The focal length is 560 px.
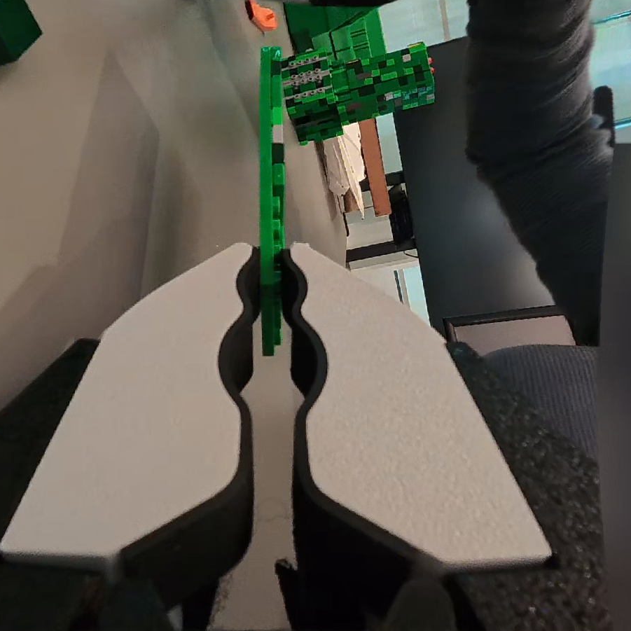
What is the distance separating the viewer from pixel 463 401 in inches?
3.43

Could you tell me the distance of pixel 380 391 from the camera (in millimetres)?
88

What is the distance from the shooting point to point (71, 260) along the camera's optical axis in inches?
4.81

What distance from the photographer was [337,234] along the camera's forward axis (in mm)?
854

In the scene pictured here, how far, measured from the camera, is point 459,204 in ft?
9.83

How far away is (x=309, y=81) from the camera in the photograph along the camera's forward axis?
54.4cm

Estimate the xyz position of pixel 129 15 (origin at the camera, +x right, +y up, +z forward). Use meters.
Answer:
(-0.064, 0.102, 0.182)

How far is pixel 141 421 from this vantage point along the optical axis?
7.9cm

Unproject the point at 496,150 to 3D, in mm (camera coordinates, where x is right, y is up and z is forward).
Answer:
(134, 126, 432)

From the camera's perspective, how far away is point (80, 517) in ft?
0.22

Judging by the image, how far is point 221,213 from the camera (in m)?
0.25
